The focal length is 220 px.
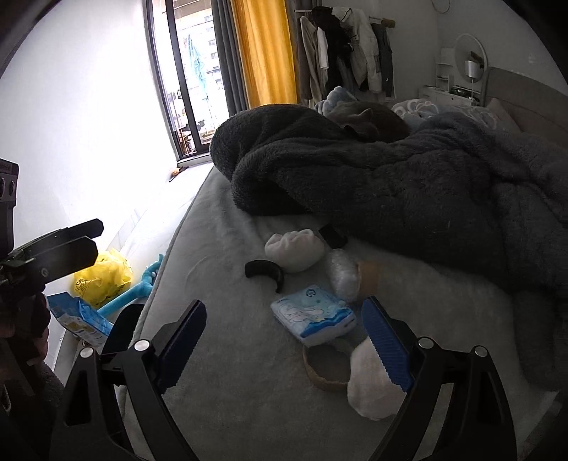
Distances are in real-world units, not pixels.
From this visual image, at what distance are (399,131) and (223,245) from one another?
497 millimetres

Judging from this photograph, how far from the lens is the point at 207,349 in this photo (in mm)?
185

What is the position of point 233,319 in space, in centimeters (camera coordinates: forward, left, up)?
(21.2, 5.3, -8.4)

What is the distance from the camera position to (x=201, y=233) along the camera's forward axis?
346 mm

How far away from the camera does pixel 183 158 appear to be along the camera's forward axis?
6.975 feet

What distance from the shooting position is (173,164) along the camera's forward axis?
2008 mm

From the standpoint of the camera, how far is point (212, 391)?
5.92 inches

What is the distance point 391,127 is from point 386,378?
0.536 meters

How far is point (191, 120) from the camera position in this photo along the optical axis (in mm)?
1915

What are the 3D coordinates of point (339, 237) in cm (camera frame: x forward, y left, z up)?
(29.1, -7.6, 0.3)

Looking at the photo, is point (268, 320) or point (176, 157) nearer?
point (268, 320)

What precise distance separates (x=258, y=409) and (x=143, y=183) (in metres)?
1.842

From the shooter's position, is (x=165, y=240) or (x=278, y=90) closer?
(x=165, y=240)

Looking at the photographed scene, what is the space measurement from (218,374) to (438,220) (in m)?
0.295

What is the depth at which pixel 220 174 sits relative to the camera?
54.2 cm

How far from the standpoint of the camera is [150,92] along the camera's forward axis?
57.57 inches

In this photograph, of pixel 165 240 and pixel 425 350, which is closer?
pixel 425 350
